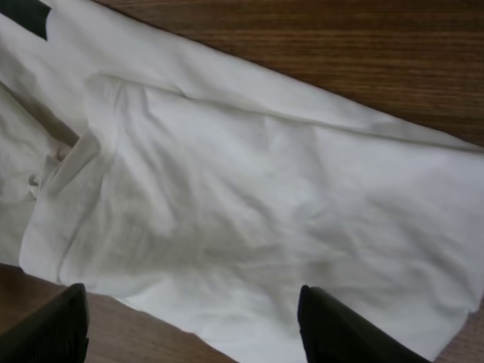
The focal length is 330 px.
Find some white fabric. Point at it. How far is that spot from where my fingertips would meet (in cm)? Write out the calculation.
Where the fingertips would meet: at (200, 300), depth: about 9.5 cm
White fabric: at (238, 188), depth: about 18.9 cm
Ahead = object depth - fingertip depth = 18.9 - 9.5 = 9.4 cm
Right of the fingertips: about 2.2 cm
Down from the fingertips: about -3.0 cm
Total distance = sqrt(ahead^2 + right^2 + down^2) = sqrt(9.4^2 + 2.2^2 + (-3.0)^2) = 10.1 cm
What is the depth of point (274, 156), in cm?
17.6
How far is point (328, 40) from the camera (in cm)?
16.2
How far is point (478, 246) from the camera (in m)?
0.16
